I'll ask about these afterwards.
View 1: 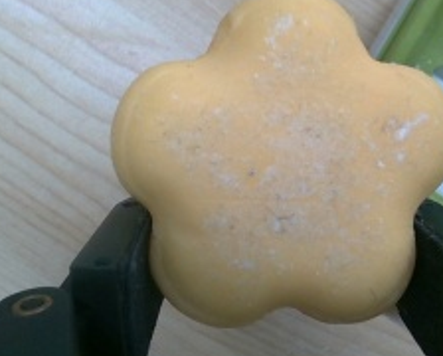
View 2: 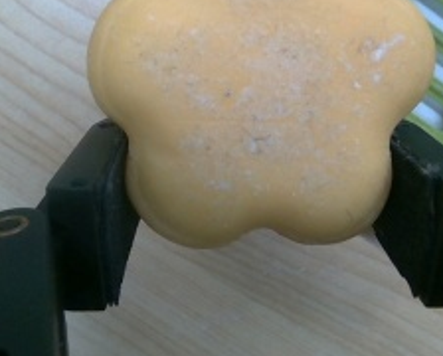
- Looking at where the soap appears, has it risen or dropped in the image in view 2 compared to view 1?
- risen
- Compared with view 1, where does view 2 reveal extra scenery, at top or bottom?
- bottom
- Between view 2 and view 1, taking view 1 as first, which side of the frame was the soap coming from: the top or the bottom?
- the bottom
